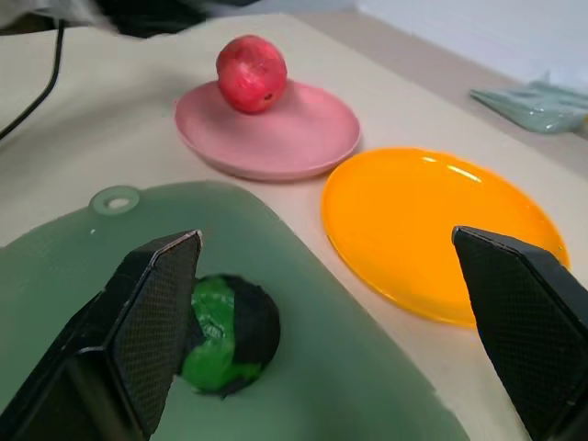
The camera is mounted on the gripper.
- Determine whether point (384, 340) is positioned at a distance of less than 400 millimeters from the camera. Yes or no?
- Yes
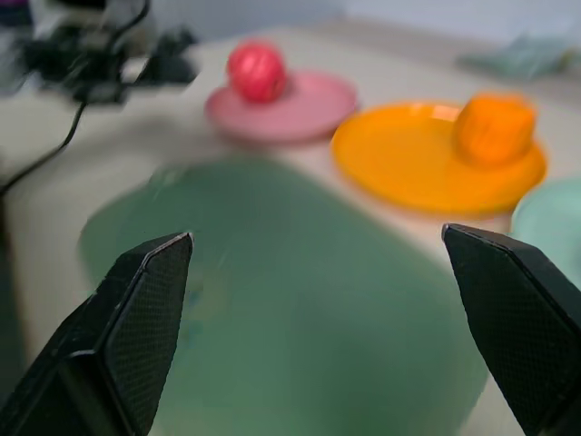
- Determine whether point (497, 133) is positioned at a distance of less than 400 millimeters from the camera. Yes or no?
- Yes
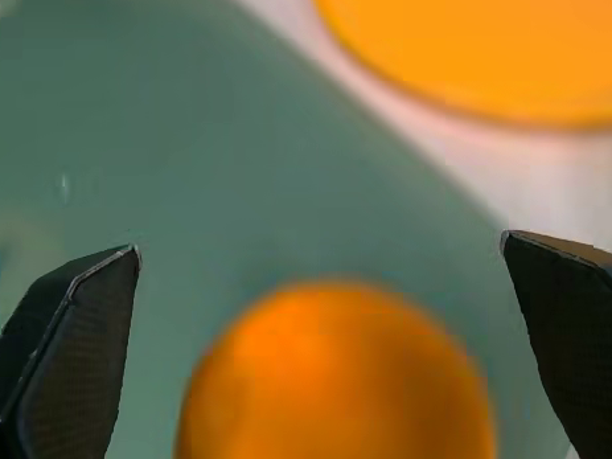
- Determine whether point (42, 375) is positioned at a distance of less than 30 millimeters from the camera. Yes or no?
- No
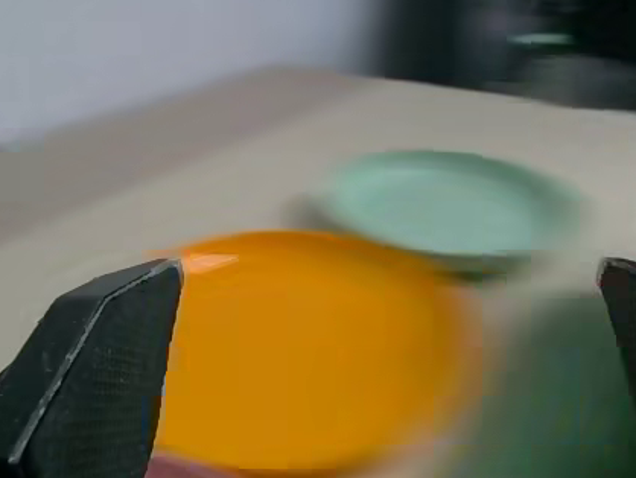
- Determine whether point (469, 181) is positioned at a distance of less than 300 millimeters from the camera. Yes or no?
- No
